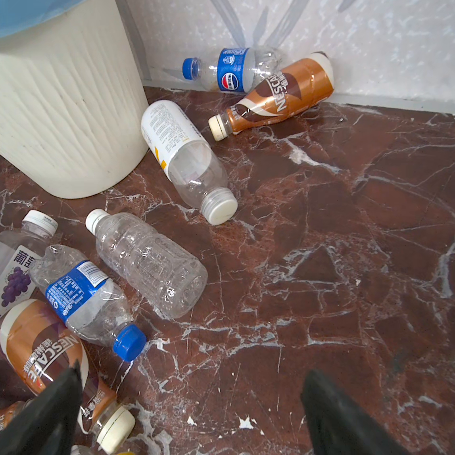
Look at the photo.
1. Figure out the three-component gripper-frame offset to the bin @ 32,111. In inches, please.
left 6.3, up 2.5 and forward 9.6
